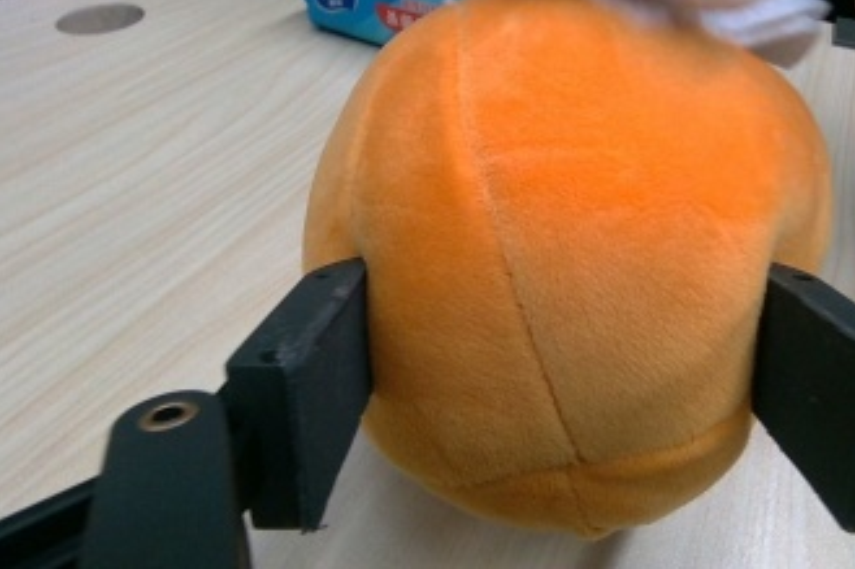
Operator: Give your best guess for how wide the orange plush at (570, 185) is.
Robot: 0.075 m
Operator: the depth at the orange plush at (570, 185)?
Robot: 0.078 m
